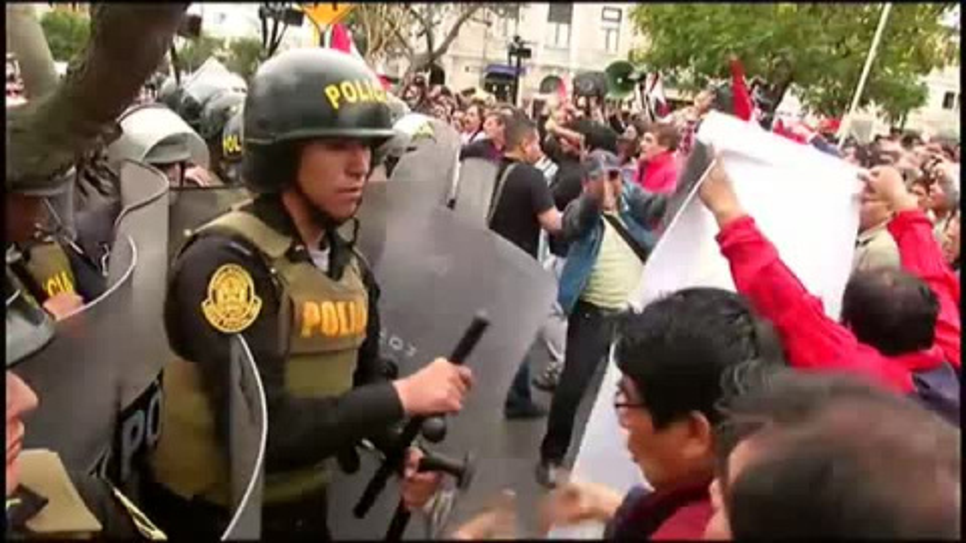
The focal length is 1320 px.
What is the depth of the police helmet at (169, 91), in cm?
641.4
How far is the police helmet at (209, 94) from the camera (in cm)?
594.9
